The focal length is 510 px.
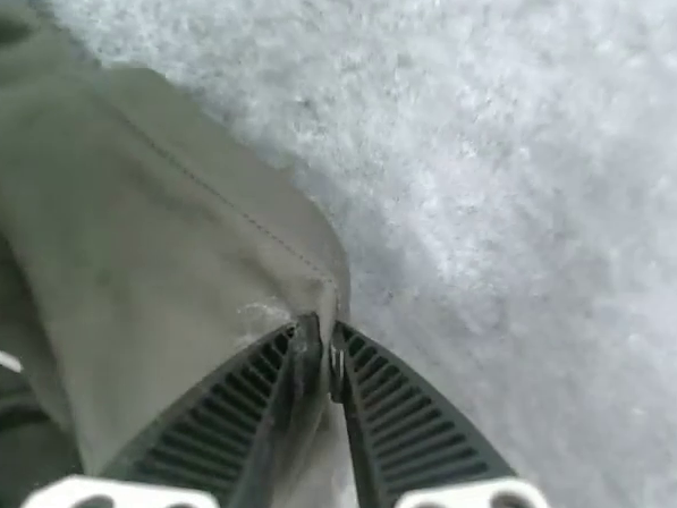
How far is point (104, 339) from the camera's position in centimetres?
15.3

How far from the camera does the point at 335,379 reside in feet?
0.407

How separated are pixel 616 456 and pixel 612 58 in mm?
148

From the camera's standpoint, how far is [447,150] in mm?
171

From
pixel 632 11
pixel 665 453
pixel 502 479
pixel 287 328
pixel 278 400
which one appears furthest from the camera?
pixel 665 453

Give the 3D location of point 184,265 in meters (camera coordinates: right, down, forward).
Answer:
(-0.046, 0.004, 0.156)

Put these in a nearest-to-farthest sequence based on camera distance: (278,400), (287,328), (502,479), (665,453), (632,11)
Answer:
1. (502,479)
2. (278,400)
3. (287,328)
4. (632,11)
5. (665,453)

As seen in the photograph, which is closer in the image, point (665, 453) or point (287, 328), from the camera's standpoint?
point (287, 328)

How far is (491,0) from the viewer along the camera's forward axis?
16.6 centimetres

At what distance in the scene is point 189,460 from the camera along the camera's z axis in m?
0.086

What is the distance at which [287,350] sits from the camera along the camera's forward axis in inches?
4.87

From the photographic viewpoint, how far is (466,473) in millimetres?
84

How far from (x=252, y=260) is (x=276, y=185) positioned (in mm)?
24

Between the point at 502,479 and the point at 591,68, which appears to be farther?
the point at 591,68

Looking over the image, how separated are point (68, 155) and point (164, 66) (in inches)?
1.53

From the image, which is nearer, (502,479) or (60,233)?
(502,479)

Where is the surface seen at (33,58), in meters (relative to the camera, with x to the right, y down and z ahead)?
(-0.083, -0.054, 0.143)

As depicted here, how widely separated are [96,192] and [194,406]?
0.081 meters

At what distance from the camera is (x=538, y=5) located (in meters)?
0.168

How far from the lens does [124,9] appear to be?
154 millimetres

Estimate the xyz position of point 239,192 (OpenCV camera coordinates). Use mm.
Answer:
(-29, -18, 152)

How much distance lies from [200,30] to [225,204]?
0.054 meters

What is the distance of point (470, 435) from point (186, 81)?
5.08 inches
